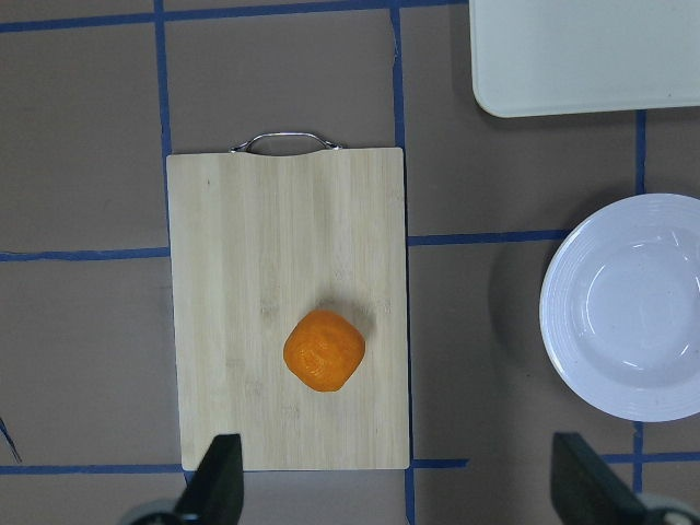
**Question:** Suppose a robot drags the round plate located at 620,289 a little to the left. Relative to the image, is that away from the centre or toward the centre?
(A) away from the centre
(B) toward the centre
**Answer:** (B) toward the centre

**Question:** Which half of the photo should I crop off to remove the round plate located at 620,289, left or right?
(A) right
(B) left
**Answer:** (A) right

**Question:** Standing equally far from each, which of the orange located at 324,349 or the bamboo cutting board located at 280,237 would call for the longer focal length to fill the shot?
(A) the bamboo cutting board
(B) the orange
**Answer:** (B) the orange

